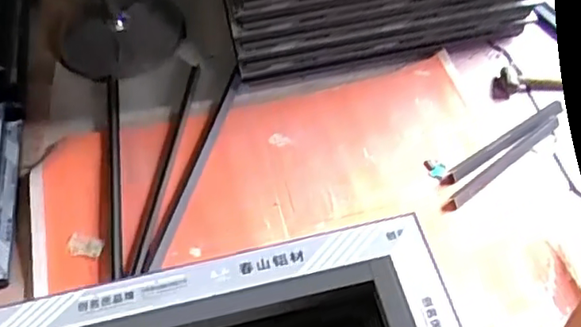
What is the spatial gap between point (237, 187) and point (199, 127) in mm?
284

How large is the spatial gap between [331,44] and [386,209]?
53.3 cm

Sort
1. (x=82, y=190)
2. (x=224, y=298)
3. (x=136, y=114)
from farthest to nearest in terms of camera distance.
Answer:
(x=136, y=114), (x=82, y=190), (x=224, y=298)

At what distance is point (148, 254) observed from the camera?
69.26 inches

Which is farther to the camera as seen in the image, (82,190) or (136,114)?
(136,114)

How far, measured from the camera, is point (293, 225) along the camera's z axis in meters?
1.703

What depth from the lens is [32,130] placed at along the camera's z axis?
6.234 ft

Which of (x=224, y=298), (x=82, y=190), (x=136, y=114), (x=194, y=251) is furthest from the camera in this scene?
(x=136, y=114)

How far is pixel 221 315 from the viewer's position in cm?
66.4

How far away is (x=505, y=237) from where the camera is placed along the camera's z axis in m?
1.604

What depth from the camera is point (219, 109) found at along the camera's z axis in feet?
6.190

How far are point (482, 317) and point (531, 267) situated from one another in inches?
7.18

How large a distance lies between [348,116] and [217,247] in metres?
0.575

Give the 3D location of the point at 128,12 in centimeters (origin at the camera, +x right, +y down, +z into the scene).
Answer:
(-55.2, -51.6, 211.5)

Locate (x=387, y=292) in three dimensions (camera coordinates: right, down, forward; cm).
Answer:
(10.4, 13.8, 66.2)

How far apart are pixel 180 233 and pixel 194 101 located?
1.542ft

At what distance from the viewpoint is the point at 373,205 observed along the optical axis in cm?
173.5

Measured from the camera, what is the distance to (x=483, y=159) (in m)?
1.744

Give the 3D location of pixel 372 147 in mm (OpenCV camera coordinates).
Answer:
(240, -48, 1812)

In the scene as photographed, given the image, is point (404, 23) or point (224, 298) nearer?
point (224, 298)

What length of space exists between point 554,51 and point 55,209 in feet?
5.156

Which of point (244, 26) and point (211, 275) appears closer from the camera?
point (211, 275)

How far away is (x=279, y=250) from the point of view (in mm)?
690
